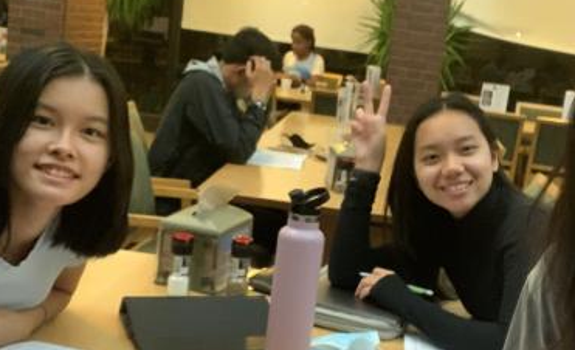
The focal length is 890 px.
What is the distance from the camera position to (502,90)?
23.7ft

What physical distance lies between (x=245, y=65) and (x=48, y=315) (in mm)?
2463

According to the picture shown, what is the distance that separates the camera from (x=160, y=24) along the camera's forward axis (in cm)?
868

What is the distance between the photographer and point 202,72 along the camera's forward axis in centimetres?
394

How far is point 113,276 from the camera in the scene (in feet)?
7.30

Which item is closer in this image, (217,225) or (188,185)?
(217,225)

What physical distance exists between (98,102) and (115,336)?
475 millimetres

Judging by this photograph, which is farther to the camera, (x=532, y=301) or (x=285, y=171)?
(x=285, y=171)

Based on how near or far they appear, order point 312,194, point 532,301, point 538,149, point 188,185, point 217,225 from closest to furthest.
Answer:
point 532,301
point 312,194
point 217,225
point 188,185
point 538,149

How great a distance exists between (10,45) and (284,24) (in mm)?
2567

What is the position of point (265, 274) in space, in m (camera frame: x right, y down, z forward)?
(-0.06, 0.26, 2.27)

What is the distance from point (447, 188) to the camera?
87.5 inches

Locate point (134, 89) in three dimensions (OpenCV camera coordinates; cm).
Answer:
(-148, -83, 879)

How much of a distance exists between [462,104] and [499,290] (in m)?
0.54

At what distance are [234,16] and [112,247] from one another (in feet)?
22.5

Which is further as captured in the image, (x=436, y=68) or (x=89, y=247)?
(x=436, y=68)

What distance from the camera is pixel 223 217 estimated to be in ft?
7.19

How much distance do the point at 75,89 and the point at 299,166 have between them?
2.25 metres

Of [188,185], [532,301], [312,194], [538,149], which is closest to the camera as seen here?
[532,301]

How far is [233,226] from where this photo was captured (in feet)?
7.08

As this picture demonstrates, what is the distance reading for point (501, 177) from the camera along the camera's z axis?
7.58 ft

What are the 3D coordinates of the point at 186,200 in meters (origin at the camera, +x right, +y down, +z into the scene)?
(-0.40, 0.10, 3.54)

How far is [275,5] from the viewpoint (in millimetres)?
8575
